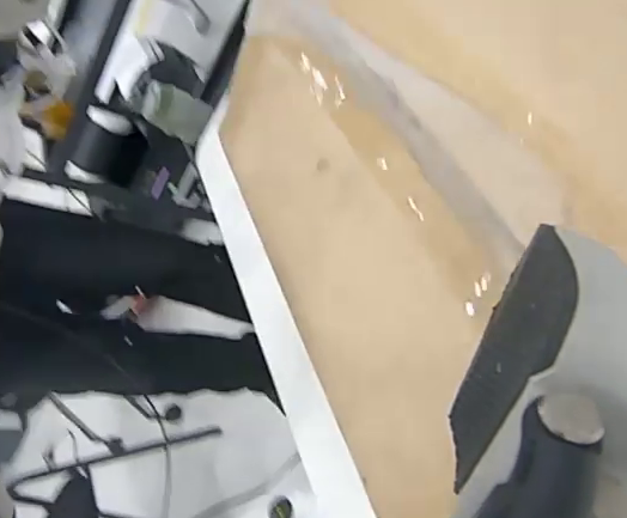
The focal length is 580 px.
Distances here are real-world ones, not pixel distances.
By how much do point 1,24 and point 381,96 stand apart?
0.730ft

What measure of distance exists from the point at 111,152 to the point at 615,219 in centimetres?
136.0

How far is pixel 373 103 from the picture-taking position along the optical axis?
270mm

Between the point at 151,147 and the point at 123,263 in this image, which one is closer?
the point at 123,263

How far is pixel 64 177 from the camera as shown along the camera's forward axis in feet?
2.649

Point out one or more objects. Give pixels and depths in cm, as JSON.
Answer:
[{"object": "box", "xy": [584, 53], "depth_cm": 19.4}]

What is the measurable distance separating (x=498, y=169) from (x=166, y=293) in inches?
37.51

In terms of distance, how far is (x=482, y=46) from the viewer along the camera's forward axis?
0.735 ft

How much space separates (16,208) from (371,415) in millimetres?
790

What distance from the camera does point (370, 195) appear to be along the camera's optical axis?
0.270m

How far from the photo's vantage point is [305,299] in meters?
0.302

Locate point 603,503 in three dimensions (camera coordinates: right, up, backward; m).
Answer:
(0.038, -0.032, -0.082)

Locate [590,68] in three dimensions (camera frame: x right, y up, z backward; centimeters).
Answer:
(9.1, 6.1, -19.2)

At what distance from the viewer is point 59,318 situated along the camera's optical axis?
3.001 ft

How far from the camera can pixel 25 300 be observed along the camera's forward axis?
0.878m

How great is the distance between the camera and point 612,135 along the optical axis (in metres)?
0.184

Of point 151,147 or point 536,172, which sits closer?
point 536,172
